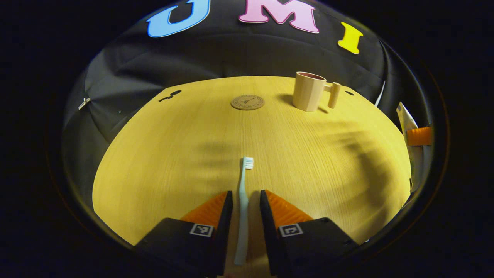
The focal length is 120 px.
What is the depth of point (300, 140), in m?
0.208
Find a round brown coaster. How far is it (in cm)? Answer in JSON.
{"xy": [247, 102], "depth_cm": 31.9}
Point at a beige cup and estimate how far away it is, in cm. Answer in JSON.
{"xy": [308, 92], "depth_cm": 23.7}
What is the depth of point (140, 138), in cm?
23.0
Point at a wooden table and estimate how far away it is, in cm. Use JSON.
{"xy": [162, 154], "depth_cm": 19.6}
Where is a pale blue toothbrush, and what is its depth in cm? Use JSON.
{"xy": [242, 200], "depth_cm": 13.2}
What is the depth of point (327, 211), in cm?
11.4
